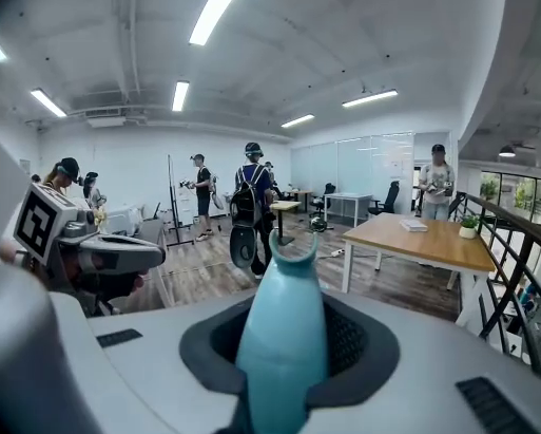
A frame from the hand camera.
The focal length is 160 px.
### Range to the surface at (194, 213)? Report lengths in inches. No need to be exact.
Approximately 180 in.

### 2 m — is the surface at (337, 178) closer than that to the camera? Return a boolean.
False

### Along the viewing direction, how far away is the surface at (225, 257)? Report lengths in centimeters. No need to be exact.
Approximately 255 cm.

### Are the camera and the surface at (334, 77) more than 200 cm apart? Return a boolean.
True

